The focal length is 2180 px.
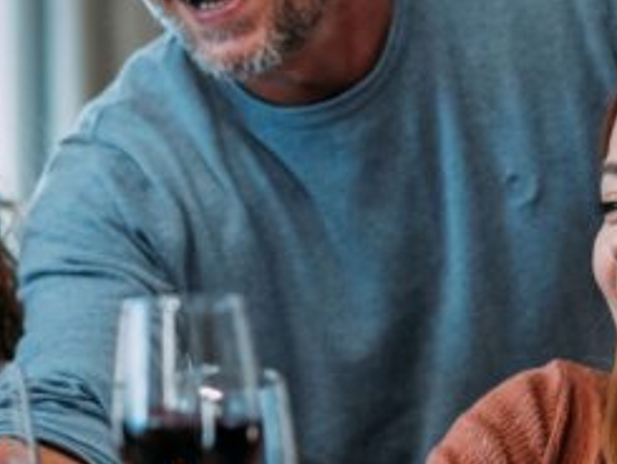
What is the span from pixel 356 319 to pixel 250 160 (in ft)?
0.74

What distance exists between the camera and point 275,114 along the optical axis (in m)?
2.55

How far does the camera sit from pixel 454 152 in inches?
101

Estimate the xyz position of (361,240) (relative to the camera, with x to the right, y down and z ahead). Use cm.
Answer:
(6, 1, 255)

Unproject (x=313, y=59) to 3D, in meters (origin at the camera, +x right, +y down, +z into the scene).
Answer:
(0.01, -0.20, 2.51)

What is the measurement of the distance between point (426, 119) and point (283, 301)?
0.28m

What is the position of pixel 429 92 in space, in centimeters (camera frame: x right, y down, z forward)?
(14, -17, 260)

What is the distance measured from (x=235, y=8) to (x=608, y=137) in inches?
20.6

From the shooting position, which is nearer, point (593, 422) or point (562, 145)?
point (593, 422)

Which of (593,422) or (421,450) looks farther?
(421,450)

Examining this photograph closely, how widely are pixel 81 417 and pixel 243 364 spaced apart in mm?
712

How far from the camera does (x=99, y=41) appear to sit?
476 cm

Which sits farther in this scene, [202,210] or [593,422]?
[202,210]

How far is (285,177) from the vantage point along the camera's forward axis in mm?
2575

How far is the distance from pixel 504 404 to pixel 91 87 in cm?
278

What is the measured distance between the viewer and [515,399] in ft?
6.82

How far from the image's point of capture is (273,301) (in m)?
2.54

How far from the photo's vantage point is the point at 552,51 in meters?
2.62

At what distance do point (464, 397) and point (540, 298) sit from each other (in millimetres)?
145

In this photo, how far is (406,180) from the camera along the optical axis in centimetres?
257

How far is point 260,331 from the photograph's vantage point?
255cm
